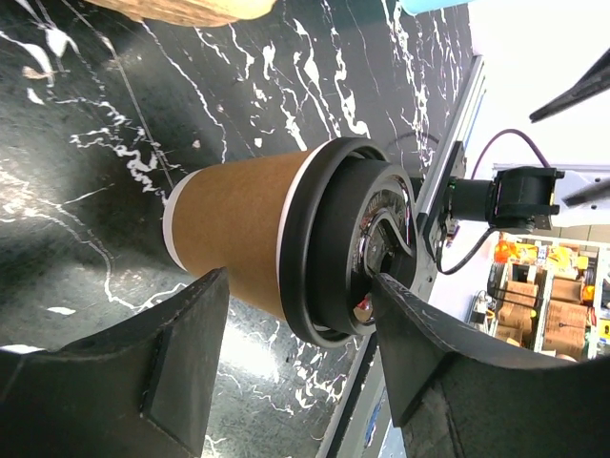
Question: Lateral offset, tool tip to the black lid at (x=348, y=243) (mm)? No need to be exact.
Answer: 16 mm to the right

